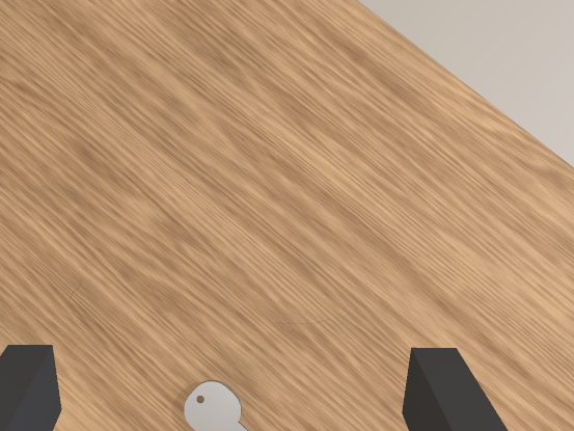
The distance from the key at (225, 421) to point (187, 313) is 5.8 cm.
Comparing point (324, 69) and point (554, 14), the smaller distance from the camera belongs to point (324, 69).
Judging by eye, the key at (225, 421) is 27.9 cm from the camera.
In this image, the depth of point (49, 365) is roughly 13.9 cm.
The photo places point (225, 406) at a depth of 27.9 cm.
